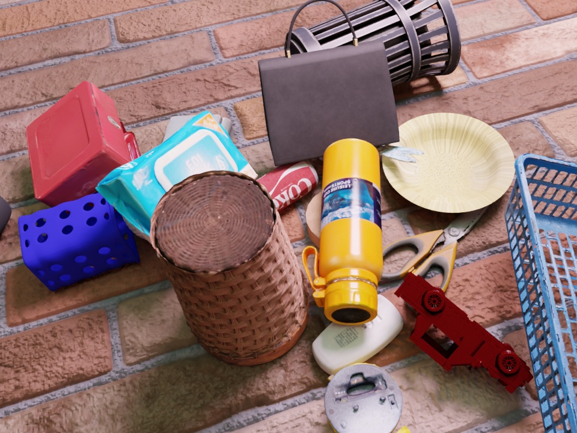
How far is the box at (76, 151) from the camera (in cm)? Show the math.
Edges: (32, 183), (117, 113)
True size across the view: about 15.2 cm
Size in pixels = sqrt((117 - 32)^2 + (183 - 113)^2) = 110 px
Focal length: about 550 px
Depth = focal length * true size / size in pixels = 550 * 15.2 / 110 = 76.0 cm
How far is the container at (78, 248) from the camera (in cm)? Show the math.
Edges: (22, 258), (126, 224)
True size across the view: about 14.0 cm
Size in pixels = sqrt((126 - 22)^2 + (258 - 224)^2) = 109 px
Depth = focal length * true size / size in pixels = 550 * 14.0 / 109 = 70.6 cm
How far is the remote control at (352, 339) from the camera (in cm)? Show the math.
Edges: (316, 361), (398, 311)
True size across the view: about 11.4 cm
Size in pixels = sqrt((398 - 316)^2 + (361 - 311)^2) = 96 px
Depth = focal length * true size / size in pixels = 550 * 11.4 / 96 = 65.3 cm
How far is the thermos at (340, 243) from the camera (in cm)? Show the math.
Edges: (342, 139), (342, 324)
True size across the view: about 22.9 cm
Size in pixels = 324 - 139 = 185 px
Depth = focal length * true size / size in pixels = 550 * 22.9 / 185 = 68.1 cm
